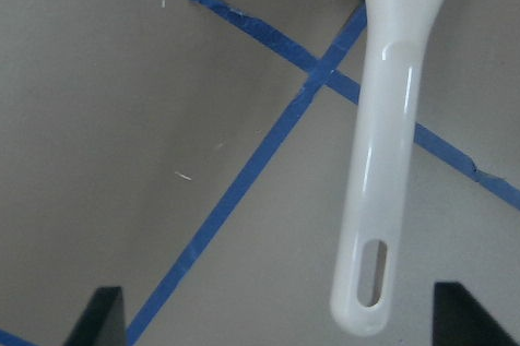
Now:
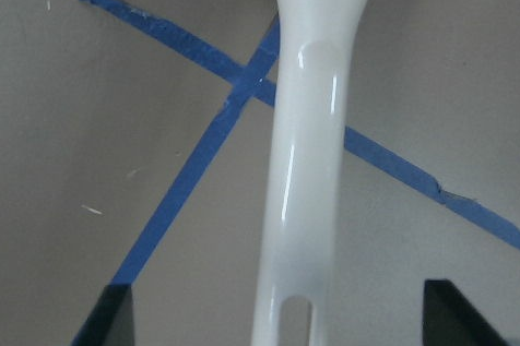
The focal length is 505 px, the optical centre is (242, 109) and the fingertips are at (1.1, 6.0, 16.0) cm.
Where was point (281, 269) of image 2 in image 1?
[364, 218]
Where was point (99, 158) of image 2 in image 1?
[193, 133]
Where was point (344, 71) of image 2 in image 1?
[419, 66]
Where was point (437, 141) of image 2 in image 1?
[476, 127]
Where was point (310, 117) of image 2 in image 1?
[391, 102]
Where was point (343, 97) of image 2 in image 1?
[417, 88]
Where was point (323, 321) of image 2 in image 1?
[395, 261]
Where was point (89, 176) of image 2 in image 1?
[182, 147]
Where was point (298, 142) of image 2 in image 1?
[380, 122]
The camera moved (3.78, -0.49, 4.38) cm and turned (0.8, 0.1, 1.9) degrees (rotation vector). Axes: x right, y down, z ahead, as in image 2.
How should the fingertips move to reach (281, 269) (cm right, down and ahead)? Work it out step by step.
In image 1: (364, 218)
Lens distortion: small
With the camera's turn undone = (364, 218) rotated by (-0.8, -0.1, -1.9) degrees = (367, 221)
Parallax in x = 367 - 281 = 86 px
Pixels from centre = 367 - 242 = 125 px
Depth = (focal length * move right - pixels from centre * move ahead) / parallax = (505 * 3.78 - 125 * 4.38) / 86 = (1908.9 - 547.5) / 86 = 1361.4 / 86 = 15.8 cm
Right of the camera = (x - centre x) * depth / focal length = (281 - 242) * 15.8 / 505 = 1.2 cm
Down from the camera = (y - centre y) * depth / focal length = (269 - 109) * 15.8 / 505 = 5.0 cm
From the fingertips = (right, down, depth) - fingertips = (1.2, 5.0, 15.8) - (1.1, 6.0, 16.0) = (0.1, -1.0, -0.2) cm
Between the fingers? yes
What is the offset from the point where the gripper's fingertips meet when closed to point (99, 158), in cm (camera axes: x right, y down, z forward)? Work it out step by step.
In image 1: (193, 133)
Lens distortion: small
With the camera's turn undone = (193, 133) rotated by (-0.8, -0.1, -1.9) degrees = (193, 142)
Parallax in x = 193 - 99 = 94 px
Pixels from centre = 193 - 242 = -49 px
Depth = (focal length * move right - pixels from centre * move ahead) / parallax = (505 * 3.78 - (-49) * 4.38) / 94 = (1908.9 - (-214.62)) / 94 = 2123.52 / 94 = 22.6 cm
Right of the camera = (x - centre x) * depth / focal length = (99 - 242) * 22.6 / 505 = -6.4 cm
Down from the camera = (y - centre y) * depth / focal length = (158 - 109) * 22.6 / 505 = 2.2 cm
From the fingertips = (right, down, depth) - fingertips = (-6.4, 2.2, 22.6) - (1.1, 6.0, 16.0) = (-7.5, -3.8, 6.6) cm
Between the fingers? no
